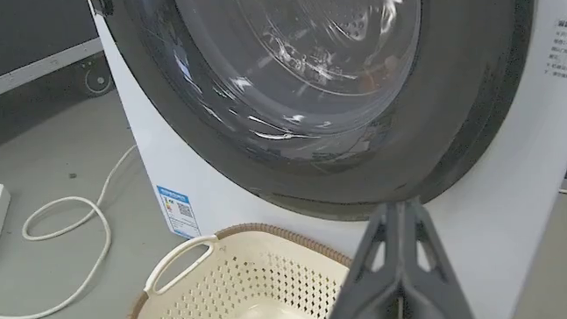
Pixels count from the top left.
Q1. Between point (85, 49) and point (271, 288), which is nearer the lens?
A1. point (271, 288)

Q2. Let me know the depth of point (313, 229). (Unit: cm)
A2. approximately 62.5 cm

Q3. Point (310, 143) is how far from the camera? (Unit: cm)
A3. approximately 51.3 cm

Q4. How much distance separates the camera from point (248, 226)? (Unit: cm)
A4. approximately 66.4 cm

